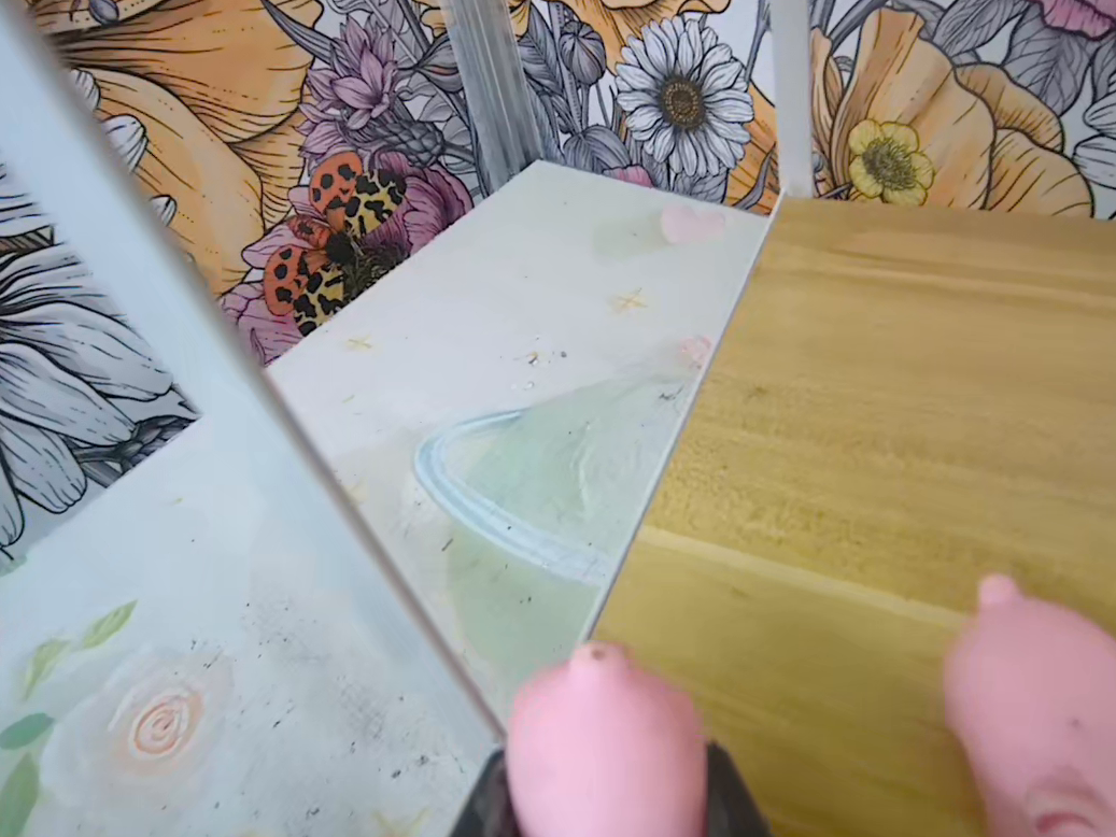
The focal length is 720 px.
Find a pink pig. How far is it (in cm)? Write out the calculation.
Position in the image: (606, 743)
Edges: (516, 813), (704, 813)
Size in pixels = 704 - 516 = 188 px
True size: about 2.0 cm
Depth = focal length * true size / size in pixels = 720 * 2.0 / 188 = 7.7 cm
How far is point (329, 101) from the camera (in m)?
0.56
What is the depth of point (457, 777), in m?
0.30
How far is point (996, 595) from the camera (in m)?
0.12
